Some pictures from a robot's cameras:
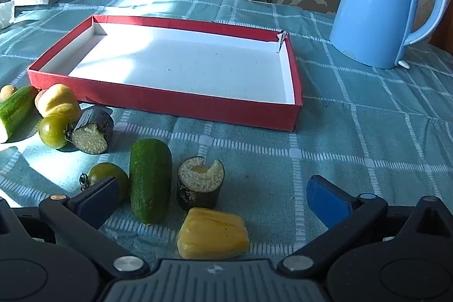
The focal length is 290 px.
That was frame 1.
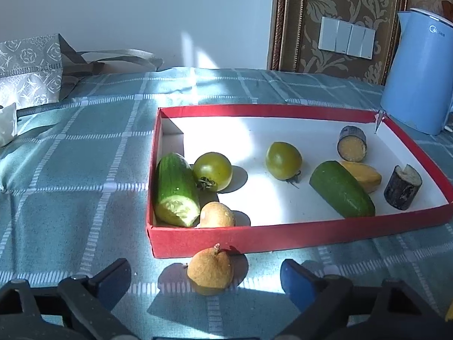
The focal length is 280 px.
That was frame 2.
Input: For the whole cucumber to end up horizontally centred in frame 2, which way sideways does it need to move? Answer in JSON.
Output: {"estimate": "left"}
